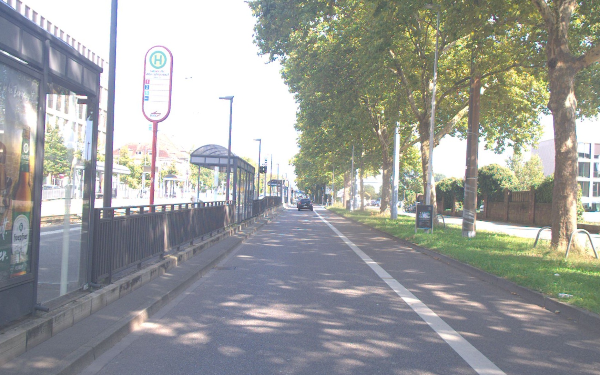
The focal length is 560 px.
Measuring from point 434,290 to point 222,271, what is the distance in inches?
182

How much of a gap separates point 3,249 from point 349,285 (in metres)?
6.23

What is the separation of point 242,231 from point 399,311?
15.5 metres

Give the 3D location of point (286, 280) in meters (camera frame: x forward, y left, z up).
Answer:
(10.51, 0.25, -1.67)

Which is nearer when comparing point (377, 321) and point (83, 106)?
point (83, 106)

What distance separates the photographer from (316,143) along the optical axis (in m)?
59.1

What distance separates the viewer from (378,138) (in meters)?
43.8

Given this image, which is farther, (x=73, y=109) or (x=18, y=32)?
(x=73, y=109)

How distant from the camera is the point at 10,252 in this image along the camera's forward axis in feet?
15.3

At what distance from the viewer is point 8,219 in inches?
179

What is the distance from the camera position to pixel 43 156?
206 inches

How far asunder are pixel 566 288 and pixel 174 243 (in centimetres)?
702

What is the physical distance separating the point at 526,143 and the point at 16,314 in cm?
4183

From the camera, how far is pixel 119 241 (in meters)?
7.49

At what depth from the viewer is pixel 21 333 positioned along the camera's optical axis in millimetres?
4780

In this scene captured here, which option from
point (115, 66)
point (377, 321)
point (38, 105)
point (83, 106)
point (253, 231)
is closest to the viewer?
point (38, 105)

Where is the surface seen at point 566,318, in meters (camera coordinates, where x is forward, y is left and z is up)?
(7.39, -3.54, -1.66)

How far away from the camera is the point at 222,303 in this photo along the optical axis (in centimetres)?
813

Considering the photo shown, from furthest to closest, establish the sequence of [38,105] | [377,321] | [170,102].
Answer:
[170,102] → [377,321] → [38,105]

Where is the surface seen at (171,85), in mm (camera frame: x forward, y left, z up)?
(10442, 2421, 1822)

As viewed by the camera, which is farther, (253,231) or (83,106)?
(253,231)

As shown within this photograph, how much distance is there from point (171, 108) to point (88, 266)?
455 cm

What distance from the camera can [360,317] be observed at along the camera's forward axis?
23.5 feet
